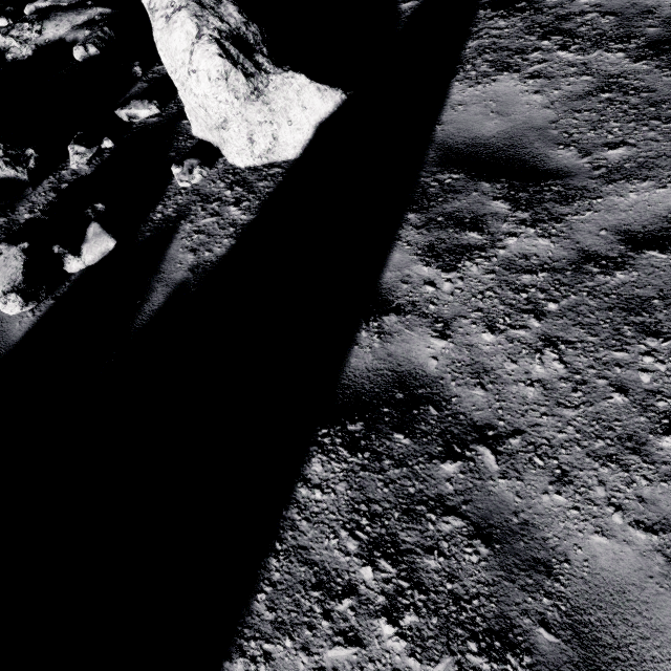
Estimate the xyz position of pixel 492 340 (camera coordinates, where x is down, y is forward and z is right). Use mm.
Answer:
(38, 2684, 1254)

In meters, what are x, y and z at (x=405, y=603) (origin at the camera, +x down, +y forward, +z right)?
(1.67, 2.10, 0.44)

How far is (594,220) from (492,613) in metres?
3.07

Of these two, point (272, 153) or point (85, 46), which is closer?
point (272, 153)

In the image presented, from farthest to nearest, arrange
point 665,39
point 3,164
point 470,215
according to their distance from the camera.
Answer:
point 3,164 > point 665,39 > point 470,215

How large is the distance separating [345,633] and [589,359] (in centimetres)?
248

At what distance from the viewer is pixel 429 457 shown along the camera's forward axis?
7.97ft

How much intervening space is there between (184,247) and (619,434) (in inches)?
170

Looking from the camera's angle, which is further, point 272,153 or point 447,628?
point 272,153

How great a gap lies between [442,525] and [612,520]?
39.4 inches

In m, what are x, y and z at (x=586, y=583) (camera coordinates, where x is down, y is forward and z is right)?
(1.45, 1.96, 1.47)

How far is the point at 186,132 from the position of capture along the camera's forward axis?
15.9 feet

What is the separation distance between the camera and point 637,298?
99.5 inches

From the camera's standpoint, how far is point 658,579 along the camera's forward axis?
6.19 ft

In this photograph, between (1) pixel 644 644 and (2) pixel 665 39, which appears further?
(2) pixel 665 39

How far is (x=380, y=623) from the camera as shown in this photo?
82.0 inches

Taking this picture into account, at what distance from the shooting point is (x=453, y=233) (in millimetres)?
3195

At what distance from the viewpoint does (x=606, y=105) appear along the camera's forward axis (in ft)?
11.1

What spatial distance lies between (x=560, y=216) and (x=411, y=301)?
1510 millimetres

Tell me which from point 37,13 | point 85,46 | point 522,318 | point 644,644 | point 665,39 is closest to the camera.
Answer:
point 644,644

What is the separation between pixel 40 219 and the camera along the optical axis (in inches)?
166

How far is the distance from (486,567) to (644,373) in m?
1.69

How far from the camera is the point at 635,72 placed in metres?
3.49
